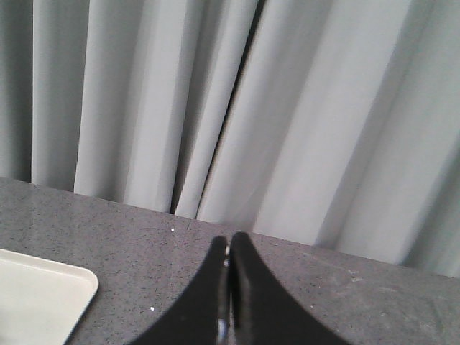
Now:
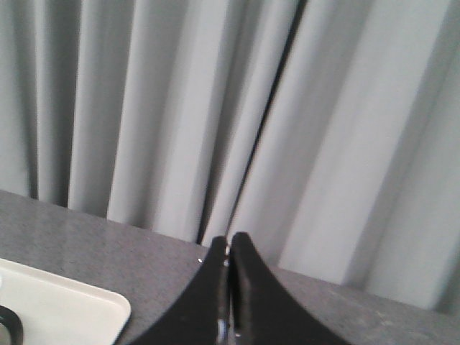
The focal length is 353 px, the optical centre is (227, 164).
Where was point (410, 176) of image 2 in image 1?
[380, 136]
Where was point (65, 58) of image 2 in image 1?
[13, 21]
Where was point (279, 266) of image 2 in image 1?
[254, 231]
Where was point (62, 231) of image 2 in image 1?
[25, 207]
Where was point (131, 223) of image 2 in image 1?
[100, 196]
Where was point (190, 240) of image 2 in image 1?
[162, 210]
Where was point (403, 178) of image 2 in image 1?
[373, 138]
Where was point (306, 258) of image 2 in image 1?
[279, 222]
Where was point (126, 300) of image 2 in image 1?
[94, 274]
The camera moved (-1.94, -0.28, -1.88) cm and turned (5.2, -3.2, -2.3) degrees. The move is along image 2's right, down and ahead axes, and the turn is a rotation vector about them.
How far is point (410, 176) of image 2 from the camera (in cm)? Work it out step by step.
Match in image 1: (380, 136)
Lens distortion: small
Corrected for the turn = (380, 136) rotated by (-5.2, 3.2, 2.3) degrees = (404, 174)
Disparity in x = 404 - 410 = -6 px, too small to triangulate
Depth ≈ 65.4 cm
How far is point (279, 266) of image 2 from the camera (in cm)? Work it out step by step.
Match in image 1: (254, 231)
Lens distortion: small
Corrected for the turn = (254, 231) rotated by (-5.2, 3.2, 2.3) degrees = (271, 267)
Disparity in x = 271 - 279 = -8 px, too small to triangulate
Depth ≈ 74.2 cm
